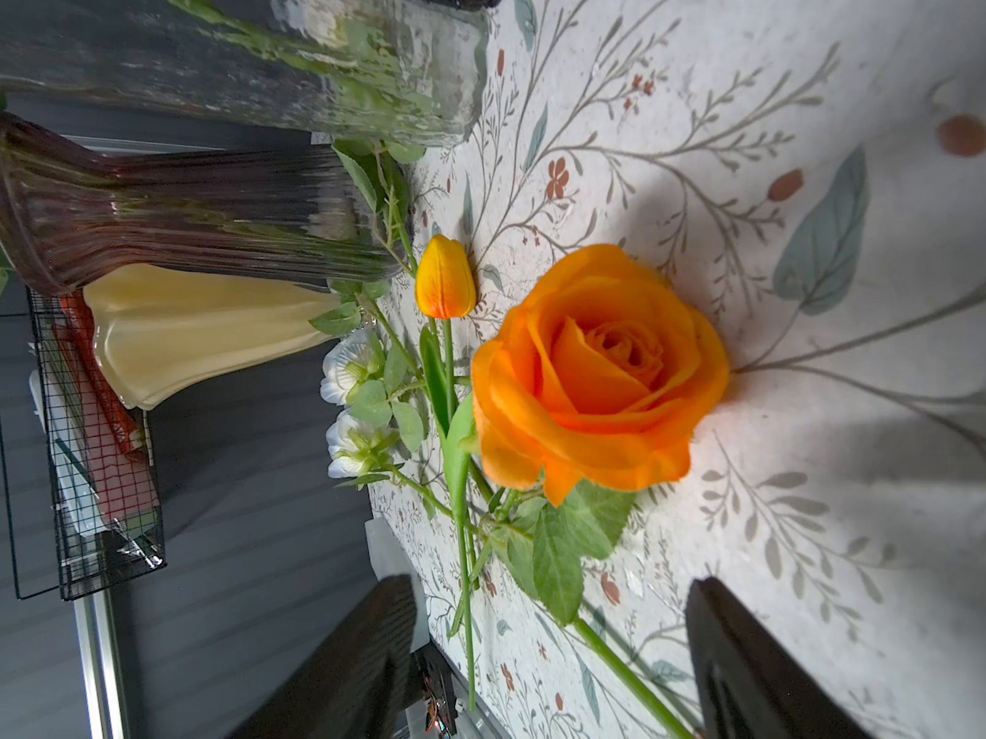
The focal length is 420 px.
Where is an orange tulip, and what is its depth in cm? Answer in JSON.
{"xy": [445, 290], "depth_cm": 23.4}
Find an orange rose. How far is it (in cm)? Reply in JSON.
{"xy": [601, 367], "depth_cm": 10.4}
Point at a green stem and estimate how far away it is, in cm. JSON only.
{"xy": [647, 696], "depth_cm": 16.5}
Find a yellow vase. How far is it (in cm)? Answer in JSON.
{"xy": [183, 327], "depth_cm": 38.8}
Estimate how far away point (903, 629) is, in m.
0.093
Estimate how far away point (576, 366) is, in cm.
10.5
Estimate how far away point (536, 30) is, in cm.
17.0
